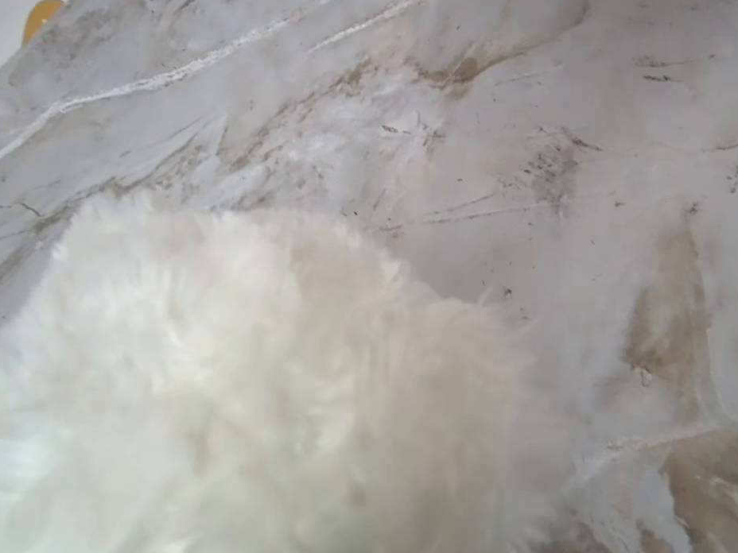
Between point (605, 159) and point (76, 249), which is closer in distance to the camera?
point (76, 249)

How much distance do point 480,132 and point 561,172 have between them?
4.2 centimetres

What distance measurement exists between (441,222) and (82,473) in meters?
0.146

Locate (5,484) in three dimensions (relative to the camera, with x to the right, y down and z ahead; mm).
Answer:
(-63, 35, 105)

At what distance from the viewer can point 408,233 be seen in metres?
0.218

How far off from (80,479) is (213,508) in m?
0.025

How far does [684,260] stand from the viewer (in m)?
0.159

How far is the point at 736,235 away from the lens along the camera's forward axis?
0.154m

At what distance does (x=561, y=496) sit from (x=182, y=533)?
0.341 feet

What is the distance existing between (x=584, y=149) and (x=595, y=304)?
0.201 ft

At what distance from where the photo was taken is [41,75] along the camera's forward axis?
0.442 metres

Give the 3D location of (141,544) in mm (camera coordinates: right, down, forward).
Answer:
(-36, 42, 92)

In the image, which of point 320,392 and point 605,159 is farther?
point 605,159

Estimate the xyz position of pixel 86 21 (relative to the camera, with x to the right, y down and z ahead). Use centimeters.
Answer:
(-19.8, -17.1, 45.2)

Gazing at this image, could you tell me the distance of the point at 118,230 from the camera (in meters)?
0.126

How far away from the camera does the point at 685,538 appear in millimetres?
125

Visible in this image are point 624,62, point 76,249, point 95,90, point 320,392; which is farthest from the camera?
point 95,90

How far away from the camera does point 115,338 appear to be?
0.362 feet

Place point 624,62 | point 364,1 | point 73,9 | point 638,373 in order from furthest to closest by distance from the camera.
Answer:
point 73,9, point 364,1, point 624,62, point 638,373

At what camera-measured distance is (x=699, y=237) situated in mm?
160

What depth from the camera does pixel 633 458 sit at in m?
0.140

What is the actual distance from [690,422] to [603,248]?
0.202ft
